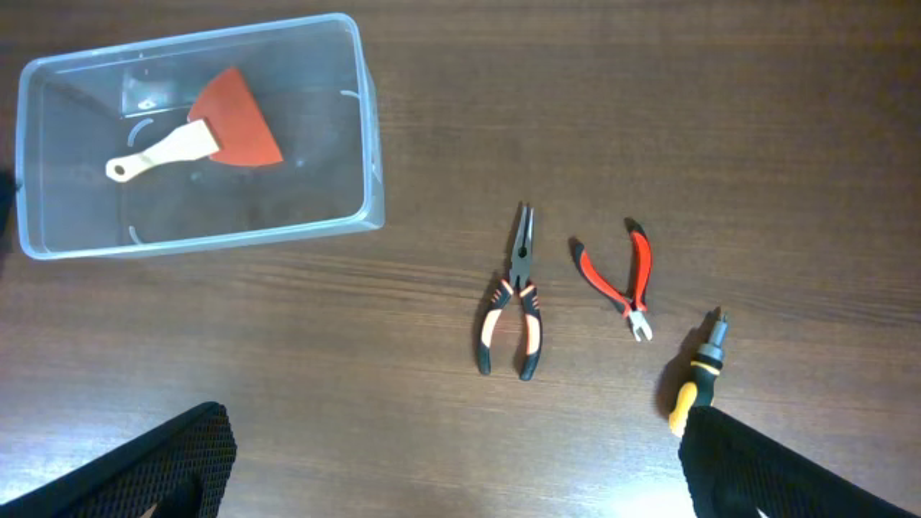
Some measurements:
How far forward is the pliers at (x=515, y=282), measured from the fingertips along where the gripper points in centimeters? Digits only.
33.6

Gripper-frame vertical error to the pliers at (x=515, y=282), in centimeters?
14.2 down

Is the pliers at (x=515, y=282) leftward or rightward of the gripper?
right

